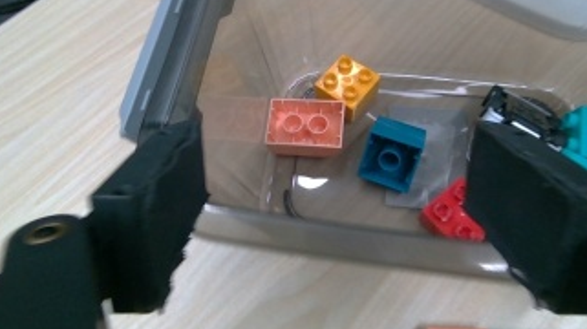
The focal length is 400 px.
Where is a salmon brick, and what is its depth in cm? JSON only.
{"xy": [306, 127], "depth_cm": 25.1}
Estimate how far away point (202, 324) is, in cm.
23.0
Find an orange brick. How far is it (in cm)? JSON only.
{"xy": [350, 86], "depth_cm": 25.7}
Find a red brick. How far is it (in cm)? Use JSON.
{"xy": [448, 214], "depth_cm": 21.6}
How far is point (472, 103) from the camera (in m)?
0.270
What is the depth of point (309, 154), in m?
0.256
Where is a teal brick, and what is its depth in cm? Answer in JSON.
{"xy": [390, 154], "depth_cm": 24.5}
